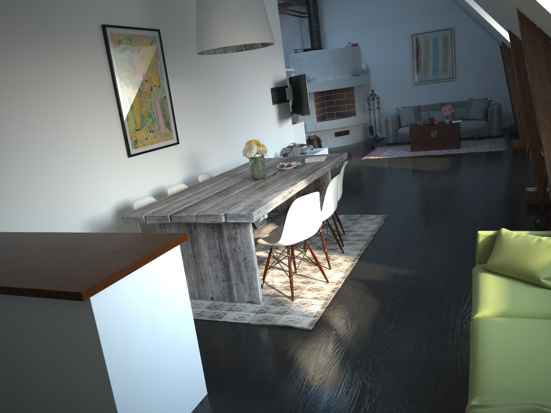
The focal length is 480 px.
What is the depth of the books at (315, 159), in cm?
506.3
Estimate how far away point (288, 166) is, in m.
4.767
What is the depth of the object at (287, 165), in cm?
499.5
